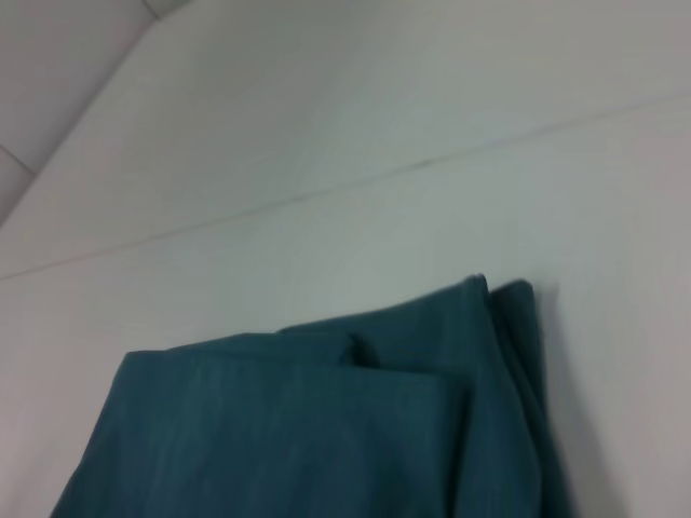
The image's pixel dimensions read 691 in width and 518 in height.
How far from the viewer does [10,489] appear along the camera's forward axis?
0.481 m

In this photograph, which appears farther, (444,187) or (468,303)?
(444,187)

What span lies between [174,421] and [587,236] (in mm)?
233

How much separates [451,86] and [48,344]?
420 mm

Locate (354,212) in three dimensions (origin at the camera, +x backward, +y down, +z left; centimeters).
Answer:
(-46.0, -3.5, -0.2)

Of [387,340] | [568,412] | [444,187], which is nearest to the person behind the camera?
[568,412]

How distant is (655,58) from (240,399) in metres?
0.308

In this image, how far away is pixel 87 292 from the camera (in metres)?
0.621

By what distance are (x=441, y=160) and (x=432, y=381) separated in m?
0.205

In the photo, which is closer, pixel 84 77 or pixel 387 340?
pixel 387 340

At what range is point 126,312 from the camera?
55.3 cm

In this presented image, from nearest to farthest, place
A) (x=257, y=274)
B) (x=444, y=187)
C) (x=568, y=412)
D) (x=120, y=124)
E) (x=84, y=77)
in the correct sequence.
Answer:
(x=568, y=412), (x=444, y=187), (x=257, y=274), (x=120, y=124), (x=84, y=77)

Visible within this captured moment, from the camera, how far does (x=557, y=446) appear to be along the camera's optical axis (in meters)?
0.270

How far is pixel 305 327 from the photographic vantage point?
1.236 feet

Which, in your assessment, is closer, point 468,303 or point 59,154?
point 468,303

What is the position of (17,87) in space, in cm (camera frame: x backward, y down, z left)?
(-98.7, -26.0, 49.9)

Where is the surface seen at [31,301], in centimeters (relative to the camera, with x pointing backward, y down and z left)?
(-68.8, 4.2, 33.3)

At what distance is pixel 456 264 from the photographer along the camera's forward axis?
0.370m

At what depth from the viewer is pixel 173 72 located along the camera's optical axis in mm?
936

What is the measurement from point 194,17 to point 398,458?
96.7 cm

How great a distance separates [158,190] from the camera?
686 millimetres

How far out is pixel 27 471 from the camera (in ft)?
1.584

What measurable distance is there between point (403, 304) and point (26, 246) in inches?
24.98
